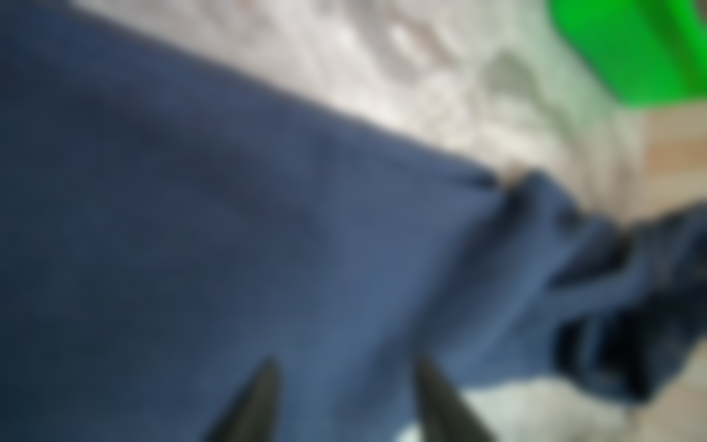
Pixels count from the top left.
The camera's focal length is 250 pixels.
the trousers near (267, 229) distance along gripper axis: 0.065 m
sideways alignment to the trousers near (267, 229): 0.043 m to the left
